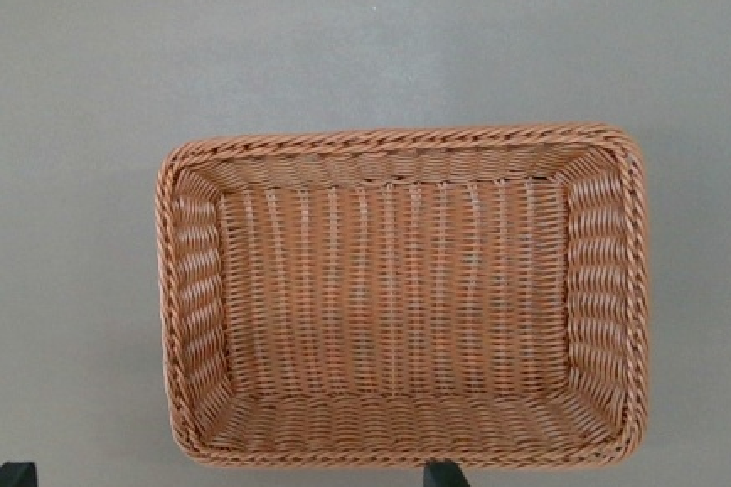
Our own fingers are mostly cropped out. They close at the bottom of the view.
<question>Which side would I find the brown basket at x=389, y=297 on relative to my fingers, left or right? Return JSON.</question>
<answer>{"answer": "right"}</answer>
<question>Guess how far the brown basket at x=389, y=297 is from the lens. [mm] Return JSON.</question>
<answer>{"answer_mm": 517}</answer>
